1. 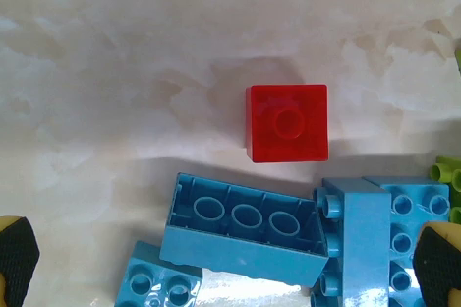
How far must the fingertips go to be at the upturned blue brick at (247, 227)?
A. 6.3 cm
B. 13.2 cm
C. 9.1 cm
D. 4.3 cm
A. 6.3 cm

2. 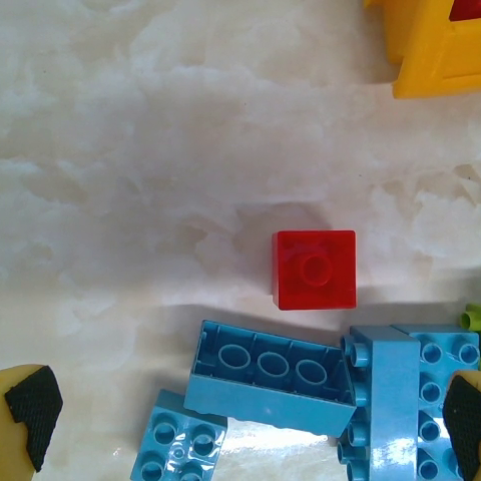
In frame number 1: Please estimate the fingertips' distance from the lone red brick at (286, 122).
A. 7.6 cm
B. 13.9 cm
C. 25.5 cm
A. 7.6 cm

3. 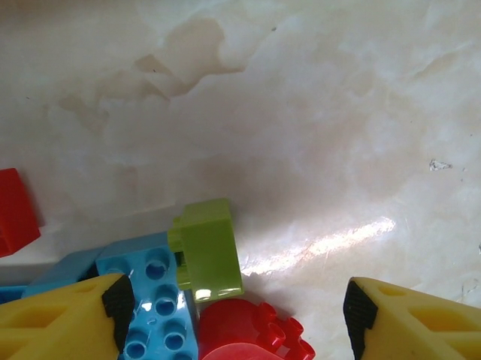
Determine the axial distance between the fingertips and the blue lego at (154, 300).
1.8 cm

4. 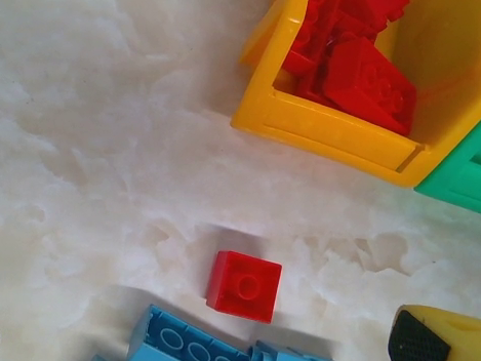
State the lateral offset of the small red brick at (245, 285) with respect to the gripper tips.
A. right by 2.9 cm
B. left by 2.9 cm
A. right by 2.9 cm

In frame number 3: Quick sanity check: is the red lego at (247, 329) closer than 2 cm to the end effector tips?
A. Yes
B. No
B. No

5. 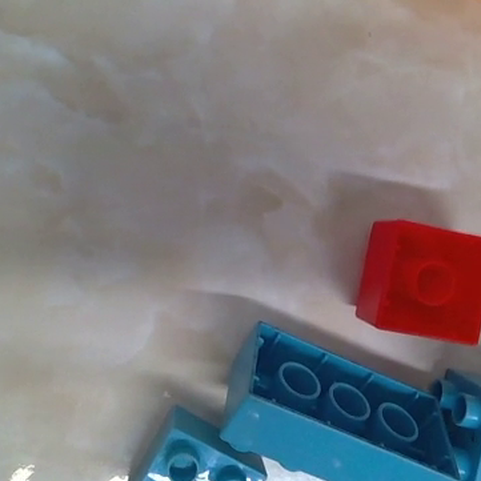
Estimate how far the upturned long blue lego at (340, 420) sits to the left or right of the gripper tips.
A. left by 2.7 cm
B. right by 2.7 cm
B. right by 2.7 cm

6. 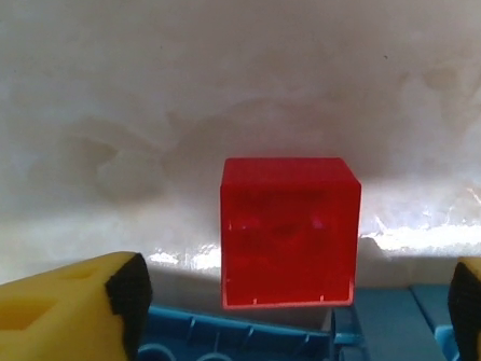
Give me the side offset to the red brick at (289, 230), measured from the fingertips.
left by 0.2 cm

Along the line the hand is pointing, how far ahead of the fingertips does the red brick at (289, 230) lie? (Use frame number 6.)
0.9 cm

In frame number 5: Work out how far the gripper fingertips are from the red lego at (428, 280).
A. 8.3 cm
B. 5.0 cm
A. 8.3 cm

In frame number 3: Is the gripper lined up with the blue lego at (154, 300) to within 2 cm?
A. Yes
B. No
B. No

